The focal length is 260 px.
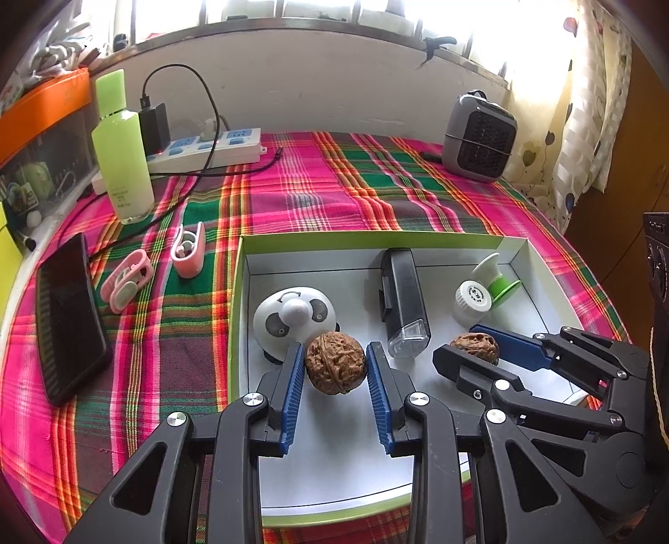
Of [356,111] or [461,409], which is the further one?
[356,111]

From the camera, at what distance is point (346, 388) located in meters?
0.110

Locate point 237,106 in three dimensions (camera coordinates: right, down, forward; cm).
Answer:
(-17.8, -32.5, 36.5)

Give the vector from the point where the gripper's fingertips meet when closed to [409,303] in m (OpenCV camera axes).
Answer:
(0.041, -0.024, 0.006)

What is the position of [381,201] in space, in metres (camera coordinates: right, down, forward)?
(0.047, -0.084, 0.247)

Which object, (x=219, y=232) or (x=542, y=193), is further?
(x=542, y=193)

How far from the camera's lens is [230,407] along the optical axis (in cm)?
7.3

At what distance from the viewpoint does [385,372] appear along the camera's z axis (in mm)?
95

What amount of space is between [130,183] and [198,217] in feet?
0.266

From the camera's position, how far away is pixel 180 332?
135 millimetres

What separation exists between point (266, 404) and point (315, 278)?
0.107 m

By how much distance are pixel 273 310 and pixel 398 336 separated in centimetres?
6.5

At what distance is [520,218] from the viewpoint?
295 mm

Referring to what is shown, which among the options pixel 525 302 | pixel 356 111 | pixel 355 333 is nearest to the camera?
pixel 355 333

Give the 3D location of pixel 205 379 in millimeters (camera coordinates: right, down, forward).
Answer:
(-70, 52, 121)

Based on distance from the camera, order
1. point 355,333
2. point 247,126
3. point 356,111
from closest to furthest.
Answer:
1. point 355,333
2. point 247,126
3. point 356,111

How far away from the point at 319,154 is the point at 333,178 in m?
0.077

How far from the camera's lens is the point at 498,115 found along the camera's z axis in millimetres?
256

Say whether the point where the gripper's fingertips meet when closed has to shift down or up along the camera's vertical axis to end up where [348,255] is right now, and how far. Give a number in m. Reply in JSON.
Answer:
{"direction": "up", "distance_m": 0.054}

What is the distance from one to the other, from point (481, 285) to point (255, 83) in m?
0.473

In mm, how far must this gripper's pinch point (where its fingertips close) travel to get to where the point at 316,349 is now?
16

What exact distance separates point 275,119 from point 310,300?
0.430 meters

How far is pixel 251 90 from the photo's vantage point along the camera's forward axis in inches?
13.77

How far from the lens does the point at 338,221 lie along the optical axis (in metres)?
0.219

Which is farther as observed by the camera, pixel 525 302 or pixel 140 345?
pixel 525 302

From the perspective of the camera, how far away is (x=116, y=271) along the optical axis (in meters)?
0.137

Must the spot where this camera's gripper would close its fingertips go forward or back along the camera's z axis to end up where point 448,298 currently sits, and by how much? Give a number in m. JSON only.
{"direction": "forward", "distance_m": 0.046}
